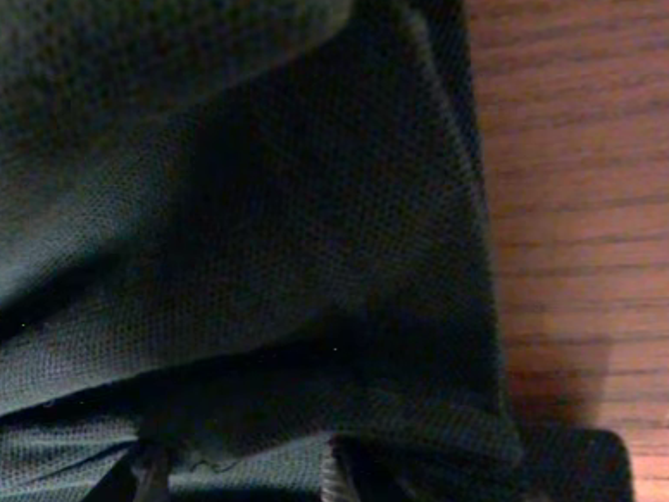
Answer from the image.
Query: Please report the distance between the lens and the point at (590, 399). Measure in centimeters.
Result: roughly 9.2 cm
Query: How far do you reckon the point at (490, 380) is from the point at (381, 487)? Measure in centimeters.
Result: roughly 2.1 cm
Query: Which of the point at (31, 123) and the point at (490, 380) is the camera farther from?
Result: the point at (490, 380)
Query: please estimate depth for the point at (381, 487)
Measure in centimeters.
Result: roughly 7.4 cm
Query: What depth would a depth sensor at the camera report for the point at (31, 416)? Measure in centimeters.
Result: roughly 8.9 cm
